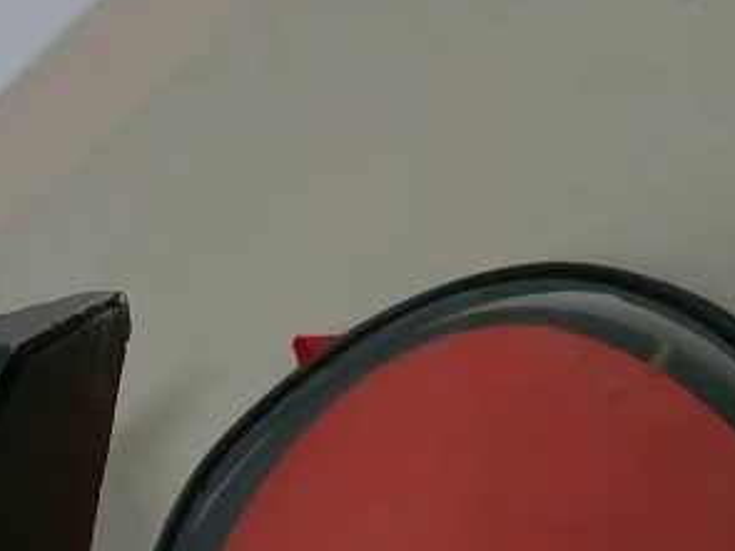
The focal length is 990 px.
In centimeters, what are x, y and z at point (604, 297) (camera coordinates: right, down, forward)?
(5.2, 0.5, 21.8)

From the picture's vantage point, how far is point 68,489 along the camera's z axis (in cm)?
8.5

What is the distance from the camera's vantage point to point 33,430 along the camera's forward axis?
76 mm

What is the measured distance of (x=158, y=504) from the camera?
0.935 ft

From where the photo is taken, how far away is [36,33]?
23.69 inches

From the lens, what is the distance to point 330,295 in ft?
0.950

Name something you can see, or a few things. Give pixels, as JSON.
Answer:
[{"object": "paddle", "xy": [536, 539]}]

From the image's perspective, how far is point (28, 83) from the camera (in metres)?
0.580

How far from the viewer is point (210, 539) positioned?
9.84 inches

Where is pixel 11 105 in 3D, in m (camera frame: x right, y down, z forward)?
(-0.213, -0.101, 0.575)

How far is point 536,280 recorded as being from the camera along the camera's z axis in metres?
0.234
